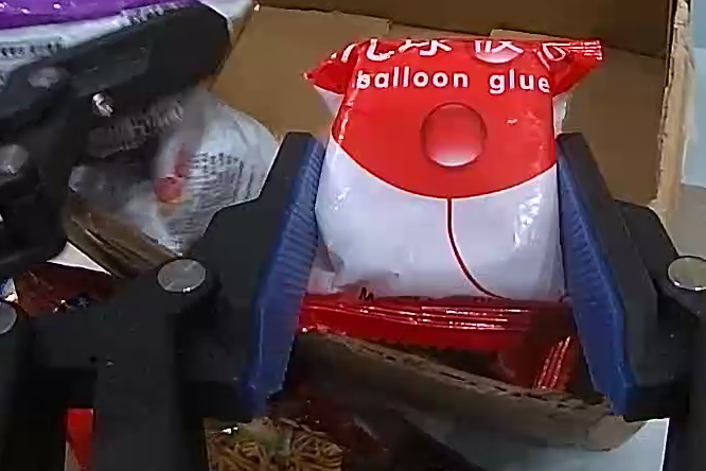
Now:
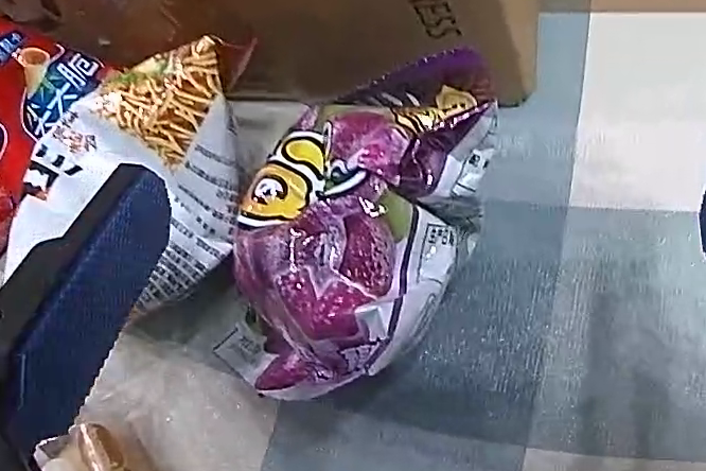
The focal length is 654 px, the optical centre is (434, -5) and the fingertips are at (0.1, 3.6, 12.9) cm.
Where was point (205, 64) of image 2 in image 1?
[328, 464]
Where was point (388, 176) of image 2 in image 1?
out of view
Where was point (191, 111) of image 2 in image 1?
out of view
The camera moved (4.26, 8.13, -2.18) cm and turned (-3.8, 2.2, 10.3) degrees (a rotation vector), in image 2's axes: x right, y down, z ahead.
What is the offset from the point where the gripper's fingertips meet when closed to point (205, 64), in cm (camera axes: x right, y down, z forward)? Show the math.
Match in image 1: (328, 464)
Lens distortion: too large to triangulate
Depth: about 14.2 cm
Right of the camera: about -5.2 cm
Down from the camera: about 1.6 cm
Offset = (right, down, depth) - fingertips = (-5.2, 1.6, 14.2) - (0.1, 3.6, 12.9) = (-5.3, -2.0, 1.3) cm
Would closing now pinch that exact spot? no
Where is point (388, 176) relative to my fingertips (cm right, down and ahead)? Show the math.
Match in image 1: out of view, so can't triangulate
Depth: about 12.3 cm
Right of the camera = (x - centre x) * depth / focal length = (388 - 434) * 12.3 / 654 = -0.9 cm
Down from the camera = (y - centre y) * depth / focal length = (176 - (-5)) * 12.3 / 654 = 3.4 cm
Offset = (right, down, depth) - fingertips = (-0.9, 3.4, 12.3) - (0.1, 3.6, 12.9) = (-1.0, -0.2, -0.6) cm
Would closing now pinch that exact spot? yes
